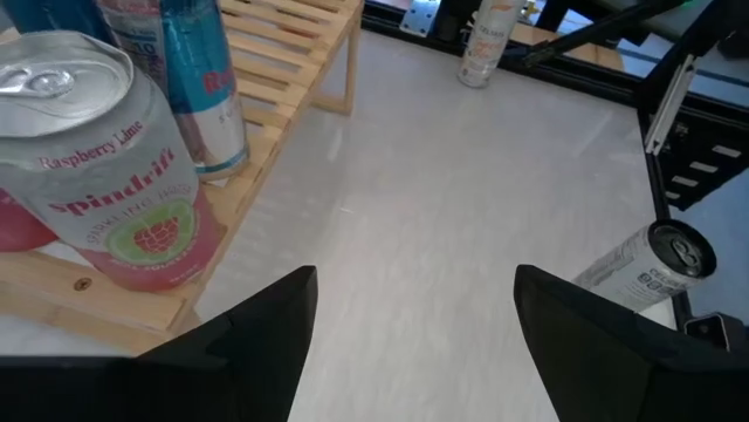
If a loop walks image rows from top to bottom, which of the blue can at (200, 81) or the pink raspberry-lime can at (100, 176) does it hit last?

The pink raspberry-lime can

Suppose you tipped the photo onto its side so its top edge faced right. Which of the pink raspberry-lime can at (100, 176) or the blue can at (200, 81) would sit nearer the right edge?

The blue can

